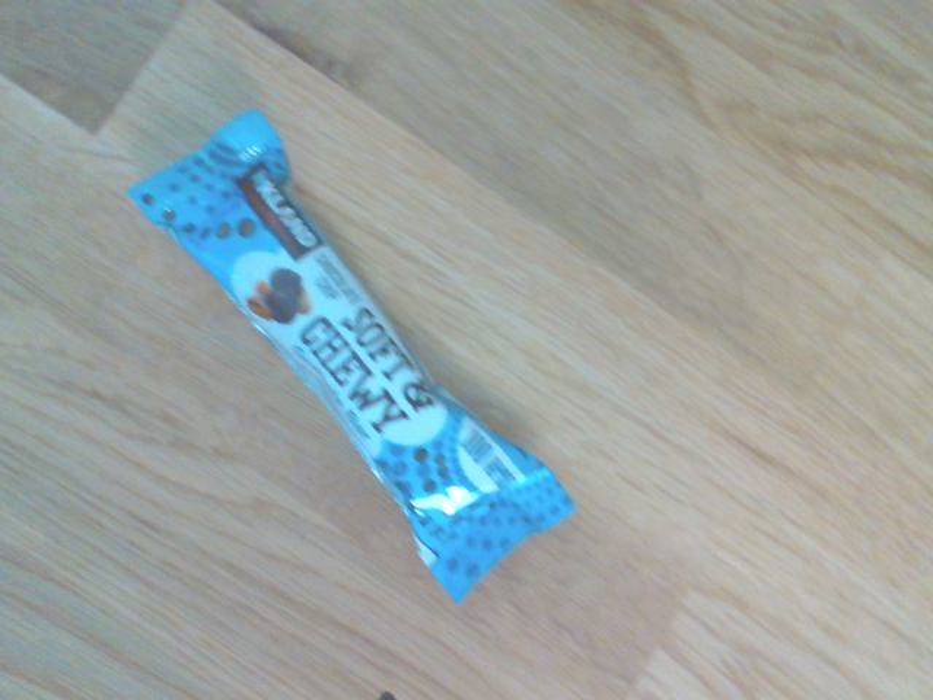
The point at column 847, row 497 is 0.0 cm above the floor.
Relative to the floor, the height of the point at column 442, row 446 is 2.0 cm.
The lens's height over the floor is 24.4 cm.
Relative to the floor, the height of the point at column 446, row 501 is 2.0 cm.
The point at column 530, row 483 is 1.6 cm above the floor.
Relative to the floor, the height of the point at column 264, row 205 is 1.7 cm.
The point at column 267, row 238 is 1.9 cm above the floor.
